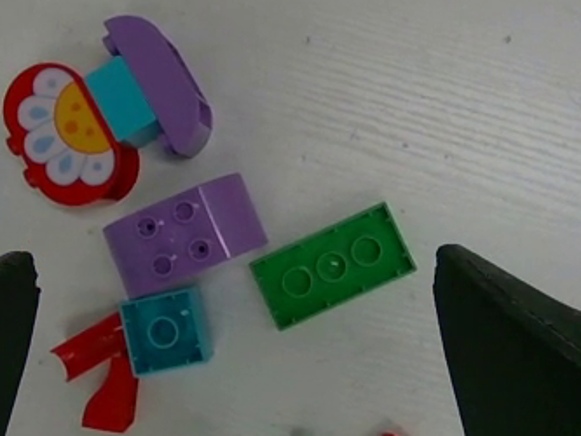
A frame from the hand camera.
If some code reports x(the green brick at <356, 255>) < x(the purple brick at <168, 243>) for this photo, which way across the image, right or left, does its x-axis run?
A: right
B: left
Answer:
B
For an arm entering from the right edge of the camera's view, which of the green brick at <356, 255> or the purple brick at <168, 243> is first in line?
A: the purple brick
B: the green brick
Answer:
B
